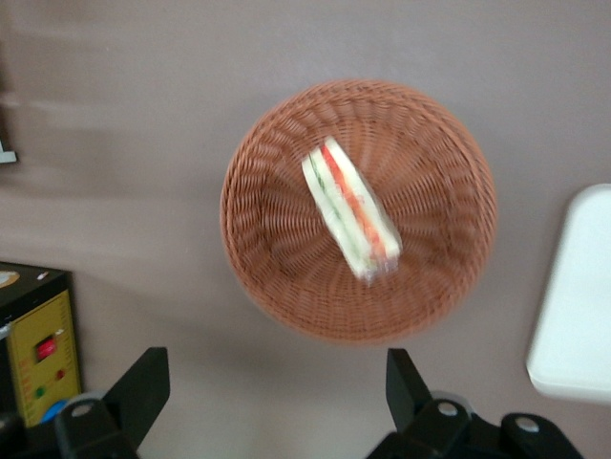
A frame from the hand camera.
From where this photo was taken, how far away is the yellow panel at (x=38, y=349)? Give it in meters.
0.468 meters
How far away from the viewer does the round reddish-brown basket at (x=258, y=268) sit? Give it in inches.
17.6 inches
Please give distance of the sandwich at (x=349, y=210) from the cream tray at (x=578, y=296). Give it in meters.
0.318 meters
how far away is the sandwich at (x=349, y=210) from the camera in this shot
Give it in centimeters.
35.3 centimeters
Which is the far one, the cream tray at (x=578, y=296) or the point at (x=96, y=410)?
The cream tray at (x=578, y=296)
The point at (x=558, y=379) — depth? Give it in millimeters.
480 millimeters
